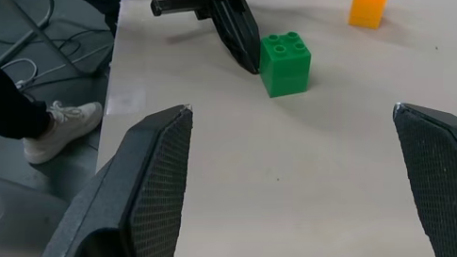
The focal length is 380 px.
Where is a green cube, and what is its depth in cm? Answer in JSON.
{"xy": [286, 65], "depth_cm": 27.5}
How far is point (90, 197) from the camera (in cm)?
6.3
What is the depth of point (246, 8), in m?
0.33
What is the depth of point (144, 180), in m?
0.07
